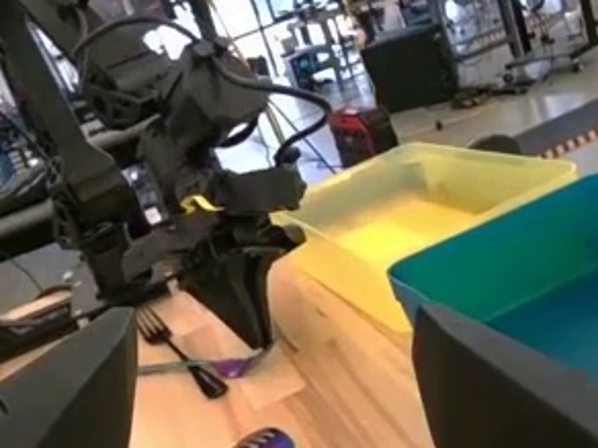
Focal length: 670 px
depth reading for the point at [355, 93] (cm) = 487.3
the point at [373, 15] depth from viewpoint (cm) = 475.7
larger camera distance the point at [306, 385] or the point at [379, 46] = point at [379, 46]
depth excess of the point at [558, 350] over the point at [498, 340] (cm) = 33.6
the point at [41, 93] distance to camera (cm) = 66.6
